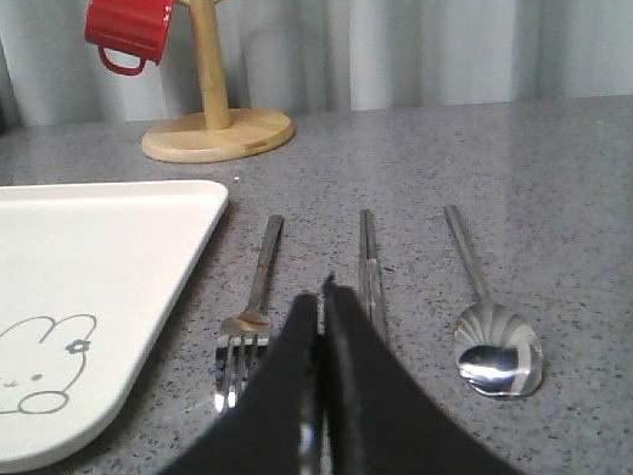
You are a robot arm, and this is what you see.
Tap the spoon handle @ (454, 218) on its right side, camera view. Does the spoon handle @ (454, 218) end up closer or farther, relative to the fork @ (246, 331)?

closer

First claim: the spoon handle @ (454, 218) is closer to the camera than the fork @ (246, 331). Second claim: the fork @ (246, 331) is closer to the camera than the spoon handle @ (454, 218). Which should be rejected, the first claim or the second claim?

the first claim

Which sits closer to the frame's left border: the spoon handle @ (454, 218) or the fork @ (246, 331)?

the fork

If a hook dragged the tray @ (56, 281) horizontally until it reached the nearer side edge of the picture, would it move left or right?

left

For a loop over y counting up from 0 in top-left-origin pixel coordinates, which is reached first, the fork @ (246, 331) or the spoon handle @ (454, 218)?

the spoon handle

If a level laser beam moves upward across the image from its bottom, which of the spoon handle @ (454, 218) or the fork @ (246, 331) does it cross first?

the fork

